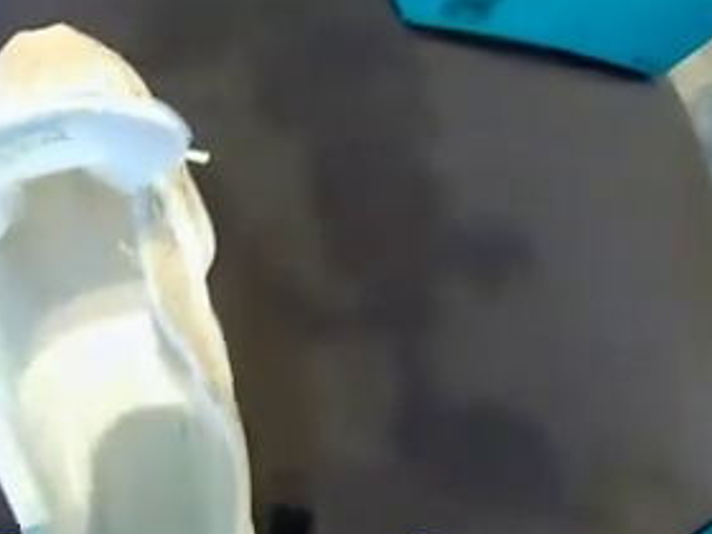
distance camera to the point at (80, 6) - 28.6 centimeters
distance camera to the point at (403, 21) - 36.1 centimeters
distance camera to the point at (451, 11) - 34.7 centimeters
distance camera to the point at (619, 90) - 43.4 centimeters
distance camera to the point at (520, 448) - 30.2 centimeters
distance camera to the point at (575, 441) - 31.8 centimeters
